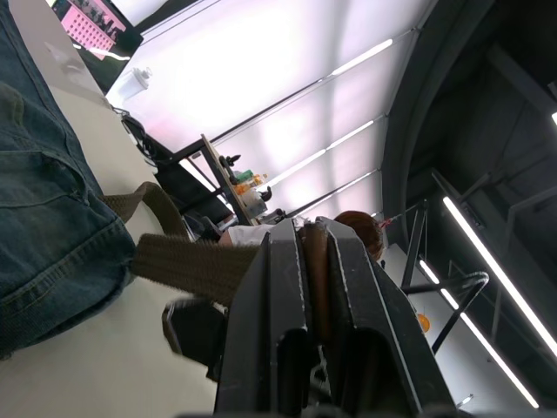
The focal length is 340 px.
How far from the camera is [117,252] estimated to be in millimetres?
285

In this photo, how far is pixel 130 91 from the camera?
3.969 ft

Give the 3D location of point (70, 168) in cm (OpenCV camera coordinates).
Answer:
(-16.9, -2.9, 28.1)

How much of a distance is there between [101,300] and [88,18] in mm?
925

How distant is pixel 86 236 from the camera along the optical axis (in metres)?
0.261

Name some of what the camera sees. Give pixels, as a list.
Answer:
- brown strap [192, 266]

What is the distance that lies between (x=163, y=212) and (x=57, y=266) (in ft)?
0.977

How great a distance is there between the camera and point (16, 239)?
0.635 feet

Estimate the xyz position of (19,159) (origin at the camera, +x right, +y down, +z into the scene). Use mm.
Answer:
(-185, -32, 246)

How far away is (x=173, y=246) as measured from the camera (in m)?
0.247

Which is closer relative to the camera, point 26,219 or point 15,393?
point 15,393

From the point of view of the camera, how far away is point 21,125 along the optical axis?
0.286m

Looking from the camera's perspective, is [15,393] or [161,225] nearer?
[15,393]

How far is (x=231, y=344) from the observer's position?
0.199 feet

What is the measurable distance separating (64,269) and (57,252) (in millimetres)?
13

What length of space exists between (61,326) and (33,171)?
12.2 centimetres

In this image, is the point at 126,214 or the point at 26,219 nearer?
the point at 26,219

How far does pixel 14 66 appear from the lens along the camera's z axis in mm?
336
